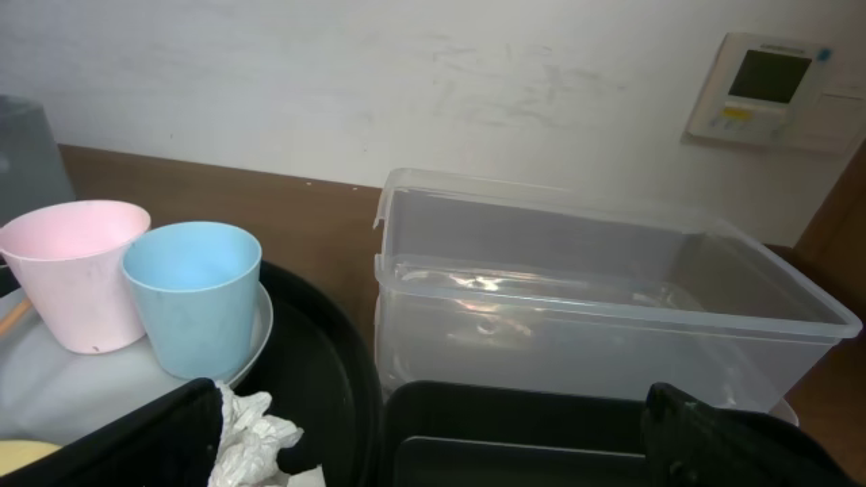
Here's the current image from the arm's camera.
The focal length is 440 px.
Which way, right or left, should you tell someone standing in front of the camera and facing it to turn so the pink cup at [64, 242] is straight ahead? right
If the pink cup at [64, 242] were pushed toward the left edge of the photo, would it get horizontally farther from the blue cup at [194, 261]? yes
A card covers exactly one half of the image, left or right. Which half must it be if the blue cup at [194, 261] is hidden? left
